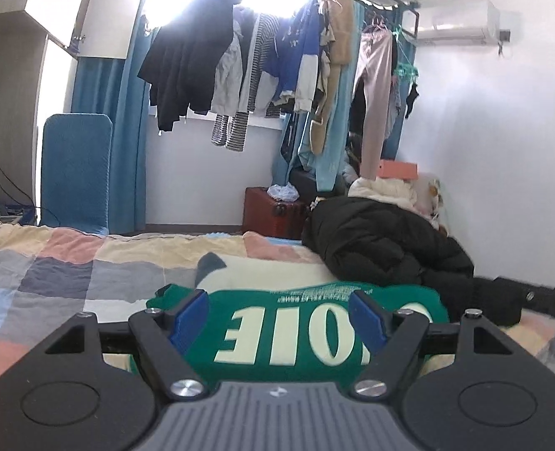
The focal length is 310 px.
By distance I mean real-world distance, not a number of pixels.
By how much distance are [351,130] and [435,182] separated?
82.7 cm

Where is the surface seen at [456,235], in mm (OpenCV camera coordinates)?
(1365, 79, 2114)

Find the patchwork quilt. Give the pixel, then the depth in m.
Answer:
(52, 278), 0.622 m

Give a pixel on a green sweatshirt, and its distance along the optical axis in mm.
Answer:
(280,338), 436 mm

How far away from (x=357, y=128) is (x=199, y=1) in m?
1.28

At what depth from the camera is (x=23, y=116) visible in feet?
3.45

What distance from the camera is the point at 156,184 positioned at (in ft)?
7.85

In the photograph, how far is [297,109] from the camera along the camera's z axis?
1.44 m

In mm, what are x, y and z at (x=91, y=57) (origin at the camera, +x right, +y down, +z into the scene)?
(-1323, -1195, 1701)

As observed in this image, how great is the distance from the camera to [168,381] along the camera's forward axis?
0.06 metres

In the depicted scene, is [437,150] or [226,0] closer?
[226,0]

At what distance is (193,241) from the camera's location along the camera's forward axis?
37.48 inches

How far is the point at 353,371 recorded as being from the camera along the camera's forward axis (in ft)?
1.35

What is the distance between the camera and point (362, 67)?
1838mm

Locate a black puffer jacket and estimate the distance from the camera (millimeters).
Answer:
[384, 244], 765 millimeters

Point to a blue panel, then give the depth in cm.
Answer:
(74, 174), 127.9 cm

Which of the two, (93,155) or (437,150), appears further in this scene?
(437,150)

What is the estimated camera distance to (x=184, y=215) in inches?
102.20

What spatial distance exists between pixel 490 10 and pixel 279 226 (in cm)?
235.8

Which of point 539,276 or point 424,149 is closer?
point 539,276

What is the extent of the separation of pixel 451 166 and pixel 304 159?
3.850ft
